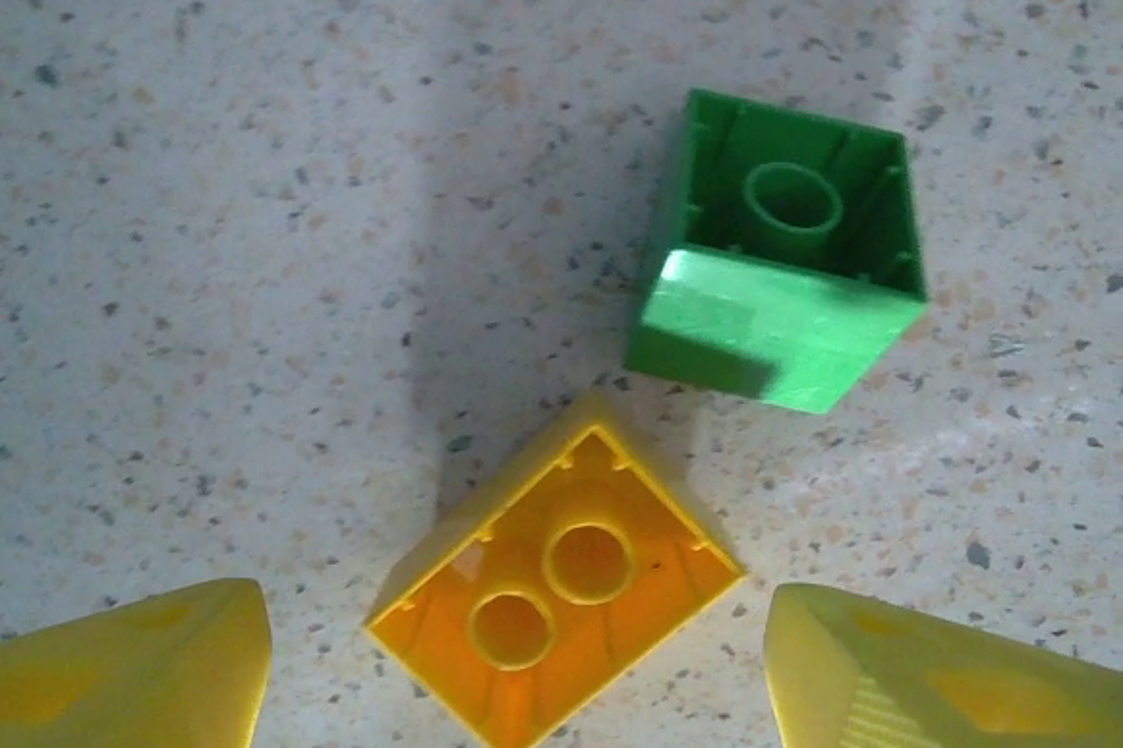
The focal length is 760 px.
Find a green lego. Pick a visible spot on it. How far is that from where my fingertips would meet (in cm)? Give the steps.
Where the fingertips would meet: at (514, 621), depth ≈ 9.3 cm
Green lego: at (781, 267), depth ≈ 8.8 cm
Forward = object depth − fingertip depth = 8.8 − 9.3 = -0.5 cm
Right of the fingertips ≈ 3.1 cm
Down from the fingertips ≈ -4.3 cm
Straight-line distance = √(forward² + right² + down²) = √((-0.5)² + 3.1² + (-4.3)²) = 5.3 cm
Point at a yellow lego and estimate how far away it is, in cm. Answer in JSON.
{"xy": [578, 557], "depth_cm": 10.8}
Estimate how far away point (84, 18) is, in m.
0.122
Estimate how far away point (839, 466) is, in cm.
12.5
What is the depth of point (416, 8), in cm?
11.8
